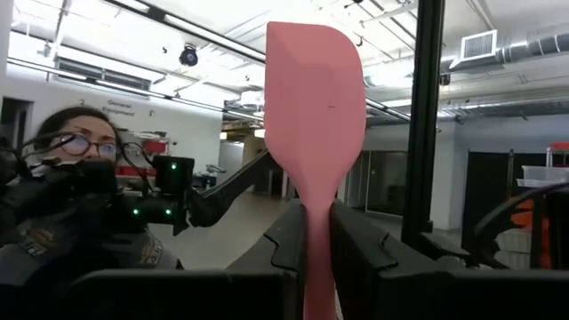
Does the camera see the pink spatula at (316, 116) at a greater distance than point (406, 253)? Yep
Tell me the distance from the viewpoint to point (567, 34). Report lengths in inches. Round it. 114 inches
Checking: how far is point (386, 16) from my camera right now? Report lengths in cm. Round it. 311 centimeters
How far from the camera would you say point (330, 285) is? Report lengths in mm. 91 millimeters
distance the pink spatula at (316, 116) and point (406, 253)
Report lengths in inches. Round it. 2 inches
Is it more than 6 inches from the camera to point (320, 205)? Nope
